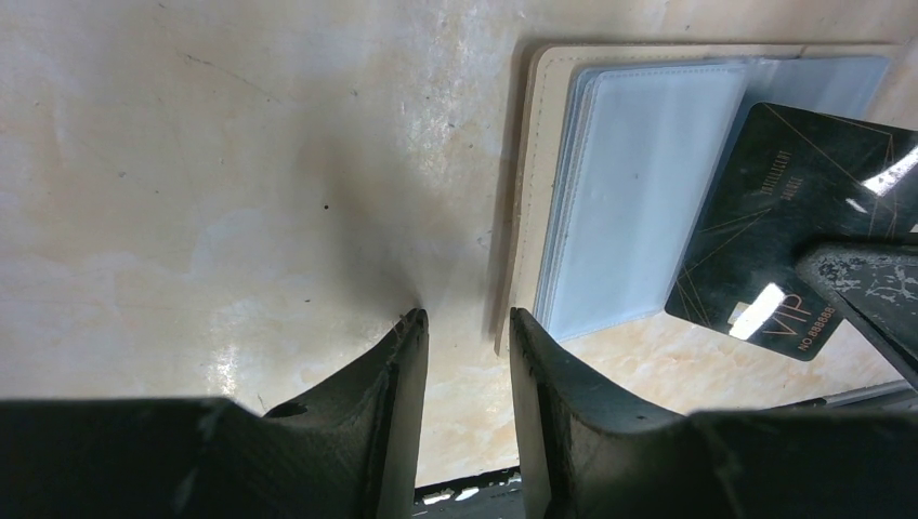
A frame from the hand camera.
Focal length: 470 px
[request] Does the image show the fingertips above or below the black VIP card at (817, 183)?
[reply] Below.
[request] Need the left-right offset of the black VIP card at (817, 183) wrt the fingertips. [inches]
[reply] 4.4 right
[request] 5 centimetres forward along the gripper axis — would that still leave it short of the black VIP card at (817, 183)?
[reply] No.
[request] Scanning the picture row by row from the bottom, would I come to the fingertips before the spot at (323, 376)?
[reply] No.
